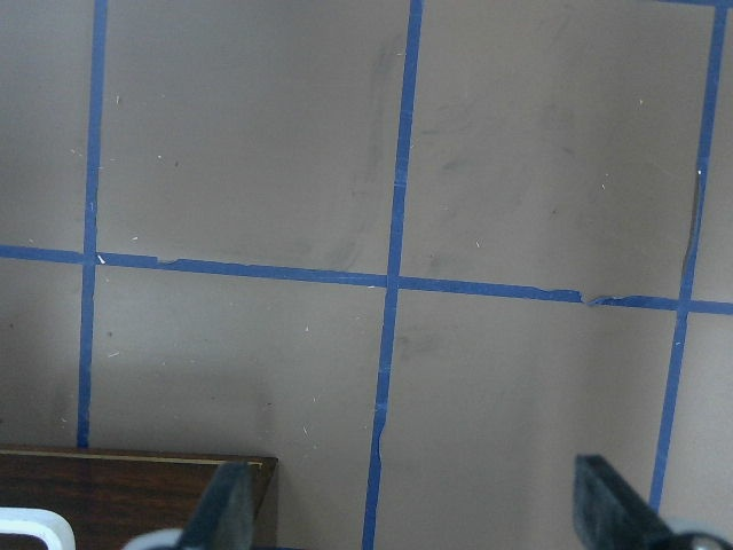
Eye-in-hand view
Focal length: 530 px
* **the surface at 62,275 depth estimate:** 0.427 m
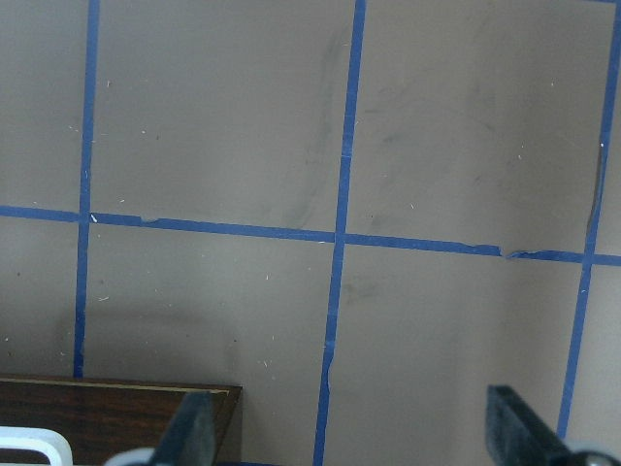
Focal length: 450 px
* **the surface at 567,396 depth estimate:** 0.441 m
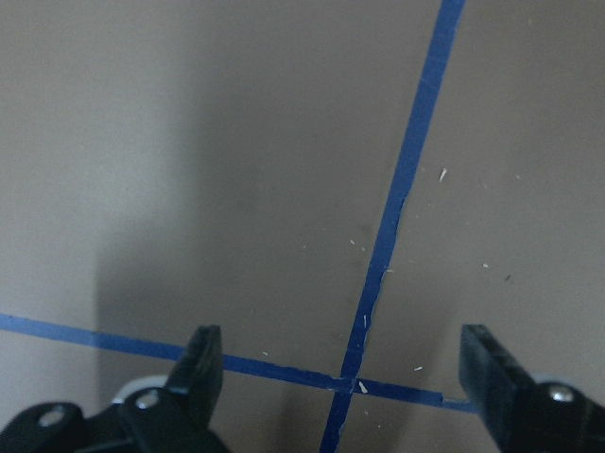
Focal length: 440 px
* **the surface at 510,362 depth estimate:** 0.116 m
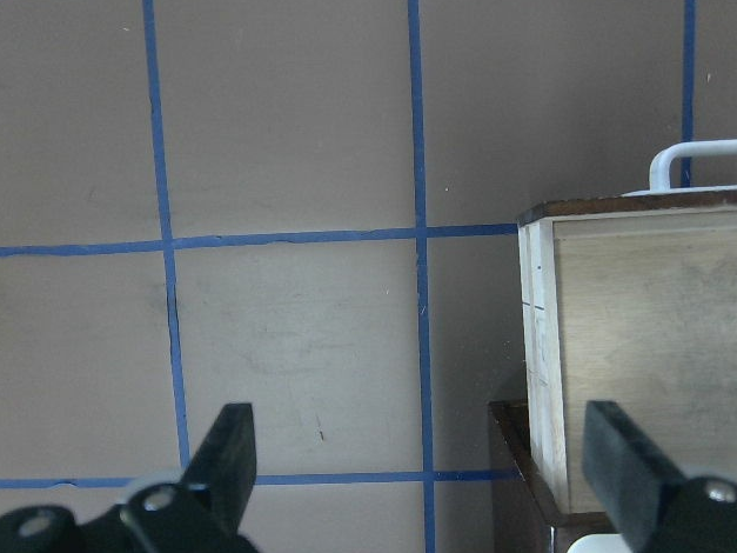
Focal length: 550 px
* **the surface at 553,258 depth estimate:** 0.345 m
